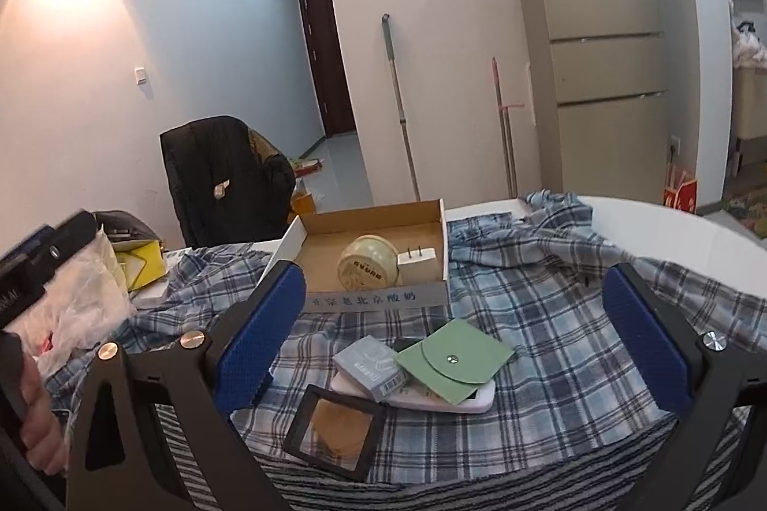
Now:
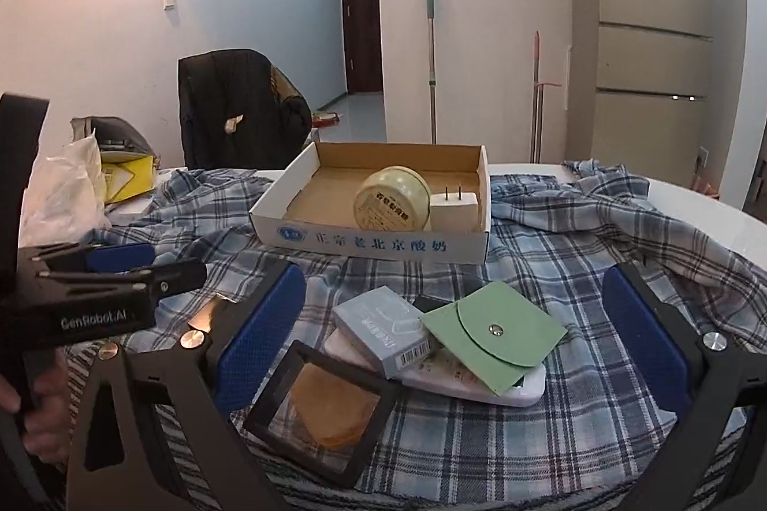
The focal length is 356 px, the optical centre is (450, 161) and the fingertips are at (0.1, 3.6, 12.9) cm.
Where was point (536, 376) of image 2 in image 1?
[487, 389]
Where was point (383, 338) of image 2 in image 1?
[370, 374]
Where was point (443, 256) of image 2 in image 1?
[414, 302]
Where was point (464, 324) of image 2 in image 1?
[427, 357]
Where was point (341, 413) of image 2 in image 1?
[347, 431]
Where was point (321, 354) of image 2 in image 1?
[329, 392]
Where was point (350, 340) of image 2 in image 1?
[348, 379]
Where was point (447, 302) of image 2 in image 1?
[415, 342]
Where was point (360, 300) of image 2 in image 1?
[351, 348]
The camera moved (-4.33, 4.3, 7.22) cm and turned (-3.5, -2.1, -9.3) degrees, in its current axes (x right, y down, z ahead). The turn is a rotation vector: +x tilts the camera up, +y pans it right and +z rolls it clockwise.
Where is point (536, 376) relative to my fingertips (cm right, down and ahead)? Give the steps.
In image 1: (487, 389)
Lens distortion: too large to triangulate
Estimated depth ≈ 18.7 cm
Right of the camera ≈ 5.3 cm
Down from the camera ≈ 13.3 cm
Offset = (right, down, depth) - fingertips = (5.3, 13.3, 18.7) - (0.1, 3.6, 12.9) = (5.2, 9.7, 5.8) cm
If I closed now, would that point be between the fingertips? no
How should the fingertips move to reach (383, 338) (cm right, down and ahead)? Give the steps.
In image 1: (370, 374)
Lens distortion: too large to triangulate
Estimated depth ≈ 19.1 cm
Right of the camera ≈ -4.0 cm
Down from the camera ≈ 10.5 cm
Offset = (right, down, depth) - fingertips = (-4.0, 10.5, 19.1) - (0.1, 3.6, 12.9) = (-4.1, 6.9, 6.2) cm
If I closed now, would that point be between the fingertips? no
